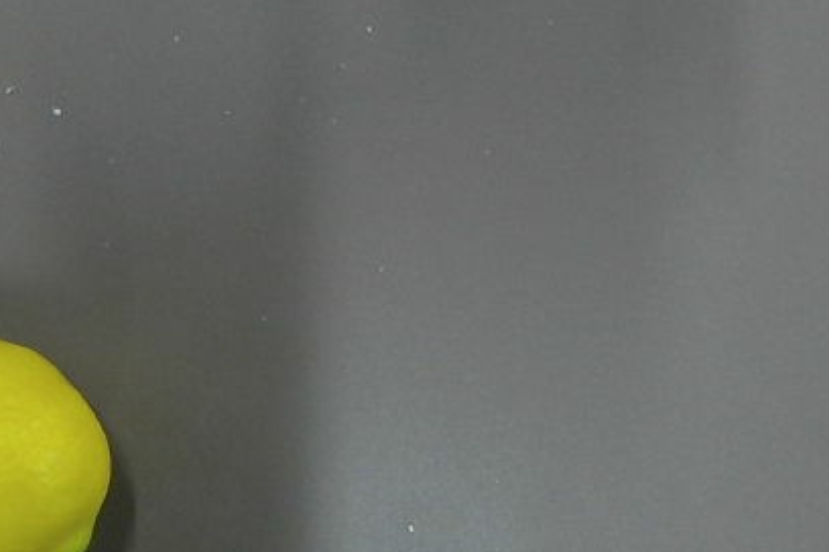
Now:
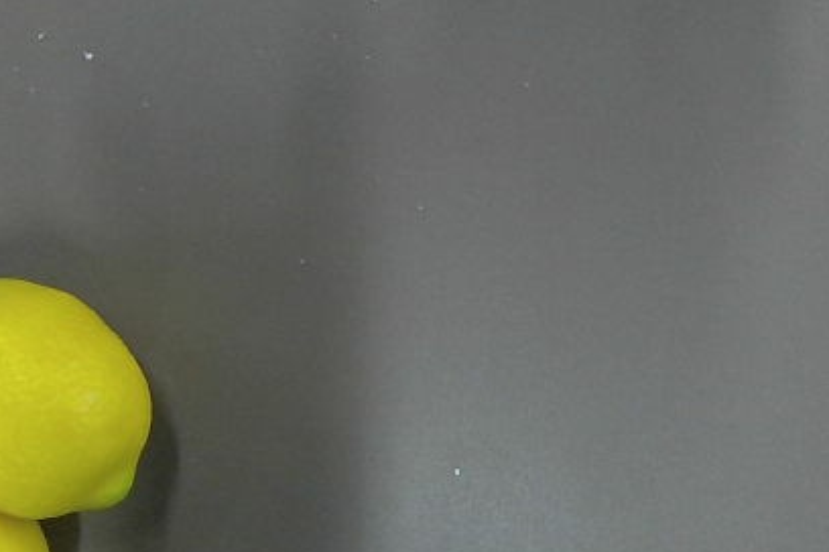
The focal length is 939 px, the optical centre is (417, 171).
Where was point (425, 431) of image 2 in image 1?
[381, 489]
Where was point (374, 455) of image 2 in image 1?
[330, 512]
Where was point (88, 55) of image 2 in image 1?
[56, 110]
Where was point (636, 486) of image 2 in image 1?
[585, 545]
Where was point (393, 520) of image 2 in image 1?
out of view
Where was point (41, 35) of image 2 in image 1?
[10, 89]
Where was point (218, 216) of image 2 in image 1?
[182, 273]
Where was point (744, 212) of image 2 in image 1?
[693, 281]
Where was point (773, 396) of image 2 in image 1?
[717, 460]
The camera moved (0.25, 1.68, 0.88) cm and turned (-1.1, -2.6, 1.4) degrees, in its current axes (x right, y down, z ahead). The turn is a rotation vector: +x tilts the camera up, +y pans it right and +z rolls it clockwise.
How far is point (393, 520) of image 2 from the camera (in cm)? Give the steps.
In image 1: out of view, so can't triangulate
Depth by eye ≈ 33.8 cm
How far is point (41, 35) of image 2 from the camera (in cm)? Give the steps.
In image 1: (10, 89)
Lens distortion: small
Corrected for the turn = (10, 89) rotated by (1.1, 2.6, -1.4) degrees = (57, 82)
Shift in y = 82 - 35 = 47 px
Pixels from centre = 82 - 171 = -89 px
Depth = (focal length × move down - pixels from centre × move ahead) / shift = (939 × 1.68 - (-89) × 0.88) / 47 = (1577.52 - (-78.32)) / 47 = 1655.84 / 47 = 35.2 cm
